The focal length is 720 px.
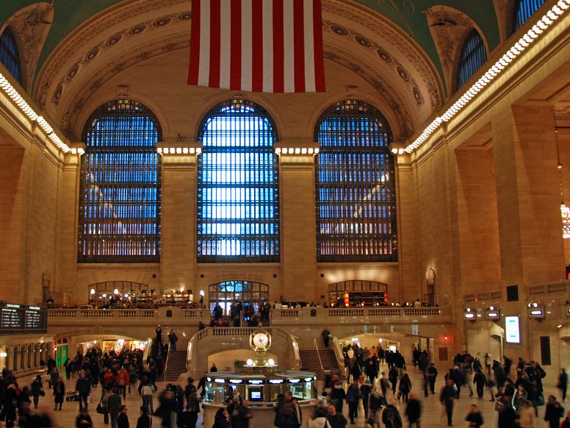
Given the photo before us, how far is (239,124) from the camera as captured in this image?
4318 cm

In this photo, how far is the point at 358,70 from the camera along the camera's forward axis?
1686 inches

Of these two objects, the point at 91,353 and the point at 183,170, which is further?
the point at 183,170

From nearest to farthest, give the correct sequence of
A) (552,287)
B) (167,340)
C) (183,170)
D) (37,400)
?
(37,400), (552,287), (167,340), (183,170)

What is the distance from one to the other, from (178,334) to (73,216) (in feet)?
41.0

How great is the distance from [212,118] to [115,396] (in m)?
30.2

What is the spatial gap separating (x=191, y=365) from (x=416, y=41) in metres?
18.8

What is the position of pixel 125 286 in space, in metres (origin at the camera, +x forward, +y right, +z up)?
(41.26, -9.18, -4.18)

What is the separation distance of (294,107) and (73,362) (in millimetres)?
20876

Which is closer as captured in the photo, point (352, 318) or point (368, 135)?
point (352, 318)

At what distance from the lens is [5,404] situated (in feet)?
46.8

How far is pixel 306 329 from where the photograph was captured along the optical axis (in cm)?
3264

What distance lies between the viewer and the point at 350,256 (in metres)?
42.6

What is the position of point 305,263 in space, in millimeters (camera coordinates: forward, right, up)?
(41536, 1139, -2838)

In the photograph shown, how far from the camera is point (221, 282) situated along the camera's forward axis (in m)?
41.6

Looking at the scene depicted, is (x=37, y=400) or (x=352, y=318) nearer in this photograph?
(x=37, y=400)

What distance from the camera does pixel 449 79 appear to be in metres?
34.5

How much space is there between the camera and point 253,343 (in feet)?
67.2

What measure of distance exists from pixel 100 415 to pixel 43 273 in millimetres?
20206

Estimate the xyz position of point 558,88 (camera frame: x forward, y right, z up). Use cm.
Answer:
(2693, 997, 458)

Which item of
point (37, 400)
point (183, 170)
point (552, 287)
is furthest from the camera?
point (183, 170)

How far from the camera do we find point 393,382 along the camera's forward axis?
22686 millimetres

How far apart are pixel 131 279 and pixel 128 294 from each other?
925mm
